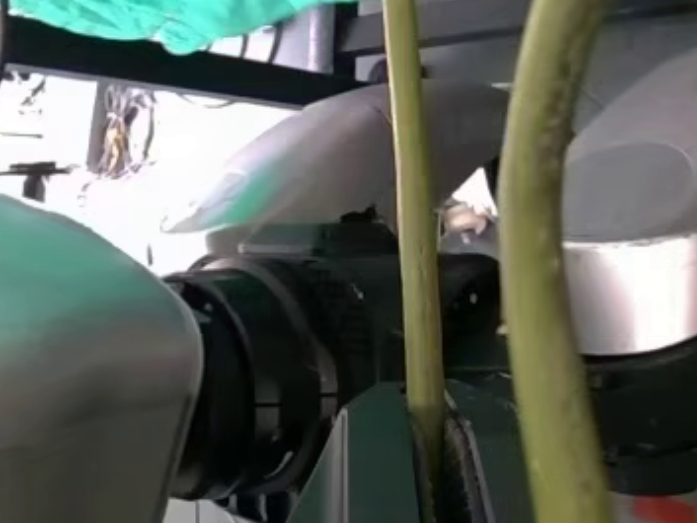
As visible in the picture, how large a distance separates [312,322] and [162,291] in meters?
0.063

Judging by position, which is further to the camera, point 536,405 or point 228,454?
point 228,454

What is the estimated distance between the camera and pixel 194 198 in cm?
41.7

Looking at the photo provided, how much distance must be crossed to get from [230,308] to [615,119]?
179 millimetres

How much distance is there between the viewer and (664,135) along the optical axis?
0.287 meters

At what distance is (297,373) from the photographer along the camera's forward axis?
226mm

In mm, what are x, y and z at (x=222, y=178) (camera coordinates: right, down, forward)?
(-66, -43, 414)

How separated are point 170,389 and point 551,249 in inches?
5.23

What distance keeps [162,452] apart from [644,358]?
156 mm

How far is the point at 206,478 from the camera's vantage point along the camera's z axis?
0.219m

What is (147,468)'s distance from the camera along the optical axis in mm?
175

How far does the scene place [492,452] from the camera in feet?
0.241

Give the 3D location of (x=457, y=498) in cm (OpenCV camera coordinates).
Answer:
(1.1, 2.3, 7.3)

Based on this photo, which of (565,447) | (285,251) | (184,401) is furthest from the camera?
(285,251)

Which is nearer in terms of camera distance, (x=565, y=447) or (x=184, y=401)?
(x=565, y=447)

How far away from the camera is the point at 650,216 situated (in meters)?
0.256

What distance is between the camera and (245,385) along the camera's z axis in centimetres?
22.0

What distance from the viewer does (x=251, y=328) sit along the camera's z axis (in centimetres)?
22.4

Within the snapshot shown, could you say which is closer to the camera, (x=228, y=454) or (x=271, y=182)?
(x=228, y=454)

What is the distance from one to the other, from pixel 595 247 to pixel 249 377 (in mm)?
120

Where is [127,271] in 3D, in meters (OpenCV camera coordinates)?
(-0.051, 0.003, 0.180)

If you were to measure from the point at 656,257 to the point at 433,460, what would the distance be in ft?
0.612

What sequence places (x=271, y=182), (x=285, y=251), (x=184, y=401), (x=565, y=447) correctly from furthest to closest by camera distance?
(x=271, y=182) > (x=285, y=251) > (x=184, y=401) > (x=565, y=447)
